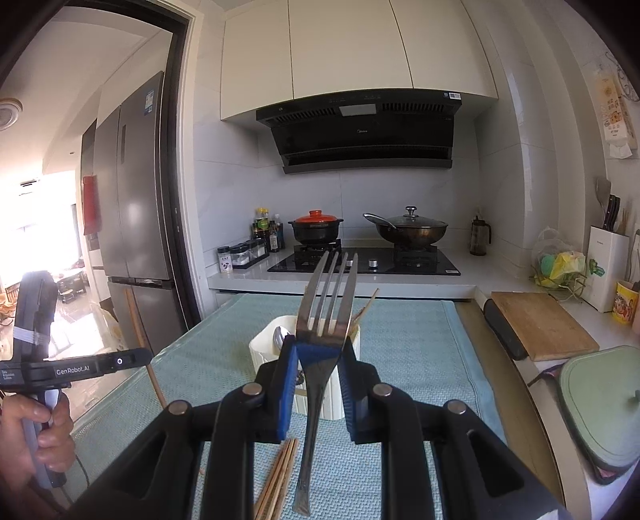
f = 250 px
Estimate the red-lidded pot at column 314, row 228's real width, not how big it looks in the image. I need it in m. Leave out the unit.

0.204

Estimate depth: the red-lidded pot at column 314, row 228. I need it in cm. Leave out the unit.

102.9

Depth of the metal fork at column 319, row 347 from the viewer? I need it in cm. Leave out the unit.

11.0

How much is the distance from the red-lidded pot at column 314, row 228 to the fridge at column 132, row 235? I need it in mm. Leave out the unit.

938

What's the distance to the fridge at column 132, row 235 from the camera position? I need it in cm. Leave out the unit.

98.9

